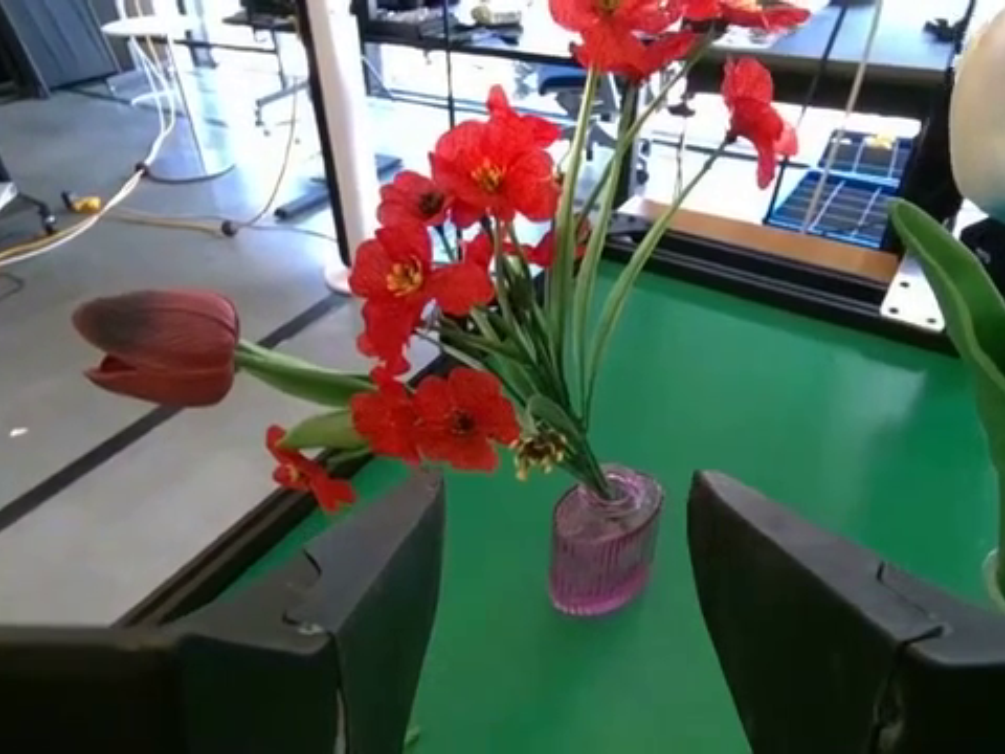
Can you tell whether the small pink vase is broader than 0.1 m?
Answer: no
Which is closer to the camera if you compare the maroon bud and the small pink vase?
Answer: maroon bud
